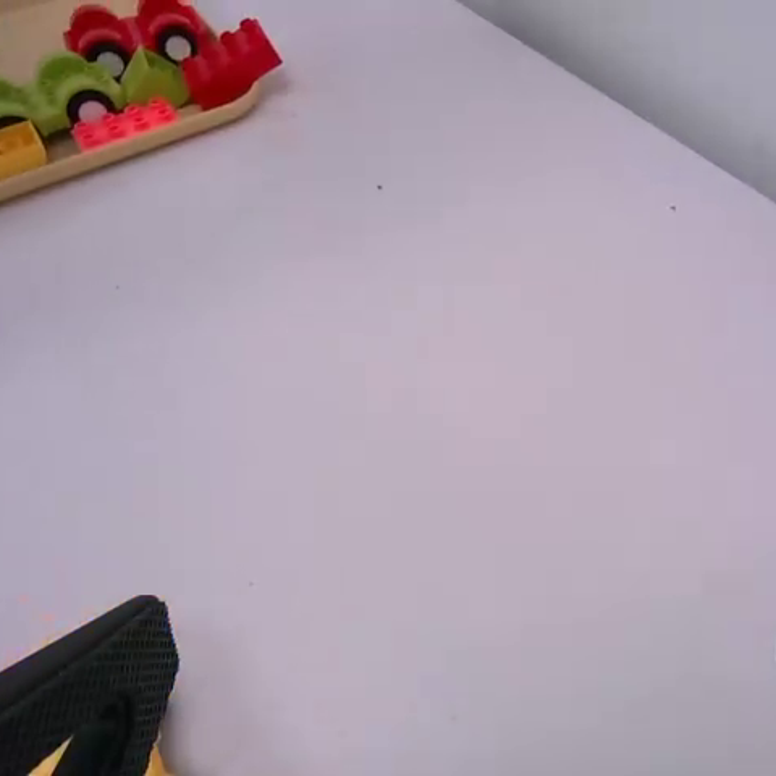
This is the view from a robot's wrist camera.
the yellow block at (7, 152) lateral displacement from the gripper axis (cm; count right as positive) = -27.4
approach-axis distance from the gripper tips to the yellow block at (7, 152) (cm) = 32.2
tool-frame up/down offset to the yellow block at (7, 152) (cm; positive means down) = -4.0
